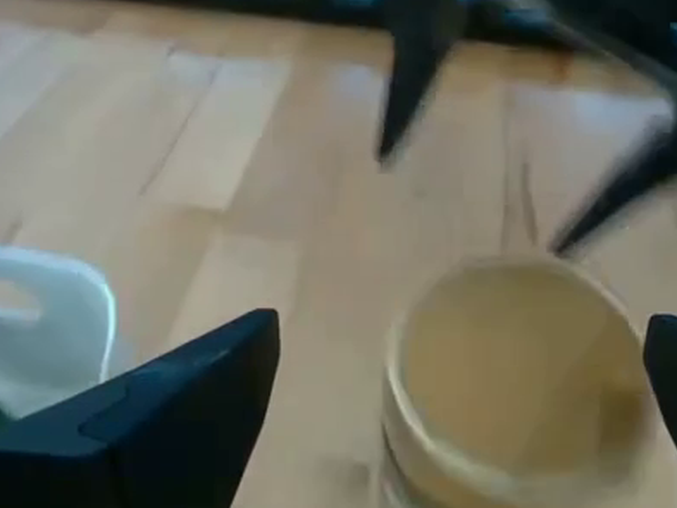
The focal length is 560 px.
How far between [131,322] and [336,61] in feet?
0.719

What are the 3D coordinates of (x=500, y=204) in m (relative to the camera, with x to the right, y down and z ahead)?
(0.087, -0.027, 0.289)

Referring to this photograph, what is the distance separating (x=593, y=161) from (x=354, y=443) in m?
0.212

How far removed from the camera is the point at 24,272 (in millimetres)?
179

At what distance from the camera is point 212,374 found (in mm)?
82

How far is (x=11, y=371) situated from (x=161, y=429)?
18.7 cm

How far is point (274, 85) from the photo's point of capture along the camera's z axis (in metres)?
0.362

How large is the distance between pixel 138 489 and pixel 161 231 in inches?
9.17

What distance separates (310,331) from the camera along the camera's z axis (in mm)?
247

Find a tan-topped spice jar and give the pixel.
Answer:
(521, 381)

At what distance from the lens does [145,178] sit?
1.026 ft

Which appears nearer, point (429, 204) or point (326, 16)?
point (429, 204)

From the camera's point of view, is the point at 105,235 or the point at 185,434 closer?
the point at 185,434

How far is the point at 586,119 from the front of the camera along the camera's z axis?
0.332 m

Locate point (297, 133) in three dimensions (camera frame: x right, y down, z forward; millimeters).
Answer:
(-23, -71, 331)

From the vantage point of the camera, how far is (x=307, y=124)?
1.101 feet

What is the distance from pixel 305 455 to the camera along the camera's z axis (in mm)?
214

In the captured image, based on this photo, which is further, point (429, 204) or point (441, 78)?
point (441, 78)
